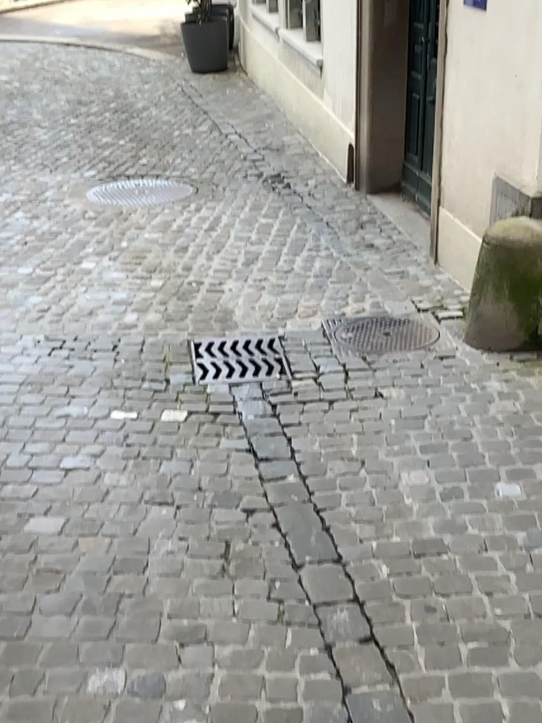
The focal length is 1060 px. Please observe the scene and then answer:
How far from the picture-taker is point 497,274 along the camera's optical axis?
4.25 m

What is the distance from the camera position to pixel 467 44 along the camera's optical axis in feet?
15.8

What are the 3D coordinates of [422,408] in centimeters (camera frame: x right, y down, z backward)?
(54, 17, -380)

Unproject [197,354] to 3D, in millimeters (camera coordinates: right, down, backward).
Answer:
(-302, -31, -4429)

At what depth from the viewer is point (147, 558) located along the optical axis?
114 inches

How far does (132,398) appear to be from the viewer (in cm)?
400

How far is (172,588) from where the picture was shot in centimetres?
275

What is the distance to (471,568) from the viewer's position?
278 cm

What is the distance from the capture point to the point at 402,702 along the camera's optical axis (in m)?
2.30

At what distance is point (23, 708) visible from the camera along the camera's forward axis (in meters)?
2.30

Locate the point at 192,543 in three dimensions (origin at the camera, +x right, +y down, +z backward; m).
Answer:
(-0.22, 0.51, -2.98)

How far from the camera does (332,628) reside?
258 cm

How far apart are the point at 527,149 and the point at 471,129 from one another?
0.57 metres
